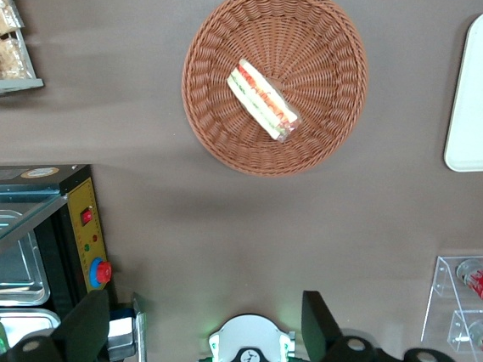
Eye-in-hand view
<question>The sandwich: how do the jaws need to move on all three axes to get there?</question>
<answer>right: 6.2 cm / up: 13.2 cm / forward: 35.6 cm</answer>
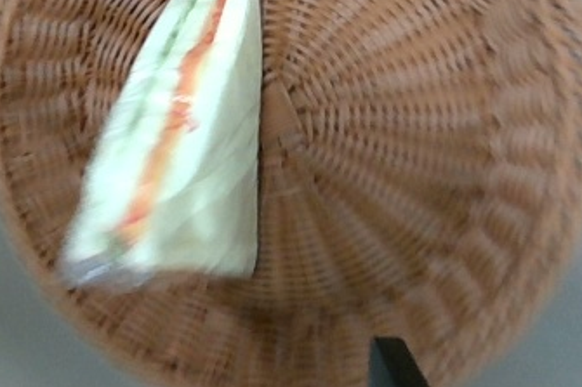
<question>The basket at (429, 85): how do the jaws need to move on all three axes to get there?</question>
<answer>right: 11.1 cm / up: 4.6 cm / forward: 17.0 cm</answer>
